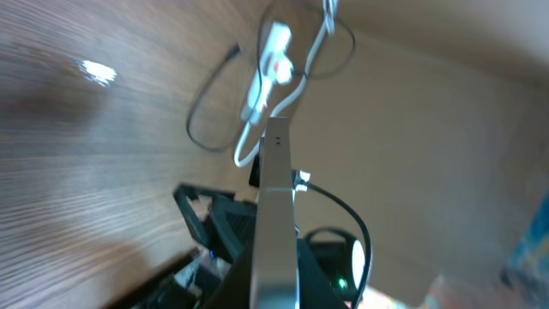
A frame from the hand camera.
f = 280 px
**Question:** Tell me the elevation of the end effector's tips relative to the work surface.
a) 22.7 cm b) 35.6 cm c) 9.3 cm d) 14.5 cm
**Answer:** a)

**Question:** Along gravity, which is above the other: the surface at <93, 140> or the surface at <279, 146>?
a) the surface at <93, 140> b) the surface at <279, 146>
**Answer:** b)

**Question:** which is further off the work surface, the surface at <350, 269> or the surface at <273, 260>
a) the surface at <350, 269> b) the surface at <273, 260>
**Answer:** a)

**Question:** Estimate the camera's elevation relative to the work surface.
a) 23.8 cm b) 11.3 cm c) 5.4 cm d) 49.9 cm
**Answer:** a)

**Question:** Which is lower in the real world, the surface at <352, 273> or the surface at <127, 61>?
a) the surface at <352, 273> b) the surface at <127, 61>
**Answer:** b)

